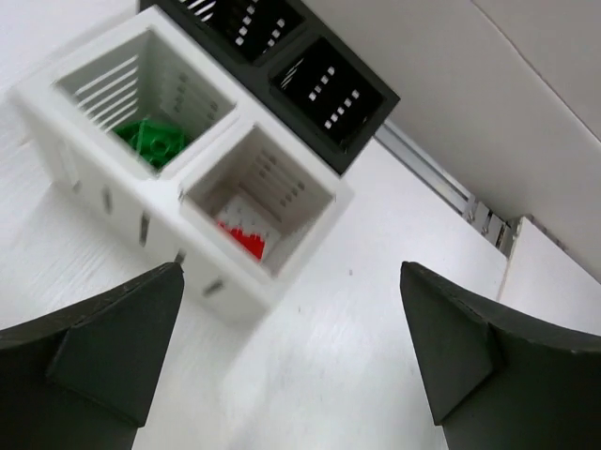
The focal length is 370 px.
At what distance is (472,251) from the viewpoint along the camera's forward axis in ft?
1.60

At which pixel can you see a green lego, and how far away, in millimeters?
[151, 141], 280 millimeters

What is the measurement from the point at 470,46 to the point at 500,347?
0.44 m

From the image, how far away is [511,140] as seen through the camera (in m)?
0.48

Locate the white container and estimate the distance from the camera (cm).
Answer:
(104, 187), 22.7 cm

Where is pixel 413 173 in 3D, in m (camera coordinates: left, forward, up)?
(-0.152, 0.506, 0.078)

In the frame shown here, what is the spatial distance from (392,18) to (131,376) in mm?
471

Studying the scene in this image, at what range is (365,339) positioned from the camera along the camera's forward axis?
0.39m

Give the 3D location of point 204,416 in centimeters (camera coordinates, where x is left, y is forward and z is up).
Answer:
(8.2, 30.2, -15.5)

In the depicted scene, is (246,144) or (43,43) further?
(43,43)

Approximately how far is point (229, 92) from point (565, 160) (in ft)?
1.45

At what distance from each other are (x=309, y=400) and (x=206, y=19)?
36.2 cm

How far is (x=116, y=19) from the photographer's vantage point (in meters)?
0.37

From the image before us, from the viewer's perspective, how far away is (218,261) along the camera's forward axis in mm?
214

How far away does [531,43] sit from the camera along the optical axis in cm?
38.9

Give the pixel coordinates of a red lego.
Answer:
(242, 239)

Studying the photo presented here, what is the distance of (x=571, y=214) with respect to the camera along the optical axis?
20.35 inches

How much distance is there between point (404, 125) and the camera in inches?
20.60

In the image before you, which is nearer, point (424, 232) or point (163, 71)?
point (163, 71)

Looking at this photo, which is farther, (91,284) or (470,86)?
(470,86)
